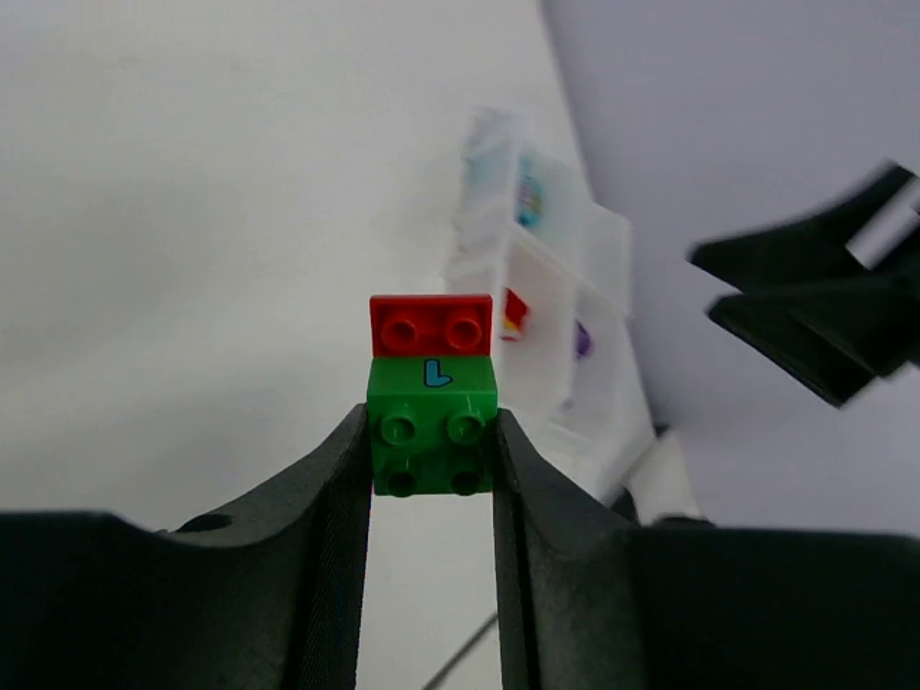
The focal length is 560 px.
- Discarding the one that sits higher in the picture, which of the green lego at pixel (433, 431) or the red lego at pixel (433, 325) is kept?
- The green lego.
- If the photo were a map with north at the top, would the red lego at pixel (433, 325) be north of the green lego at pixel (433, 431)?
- Yes.
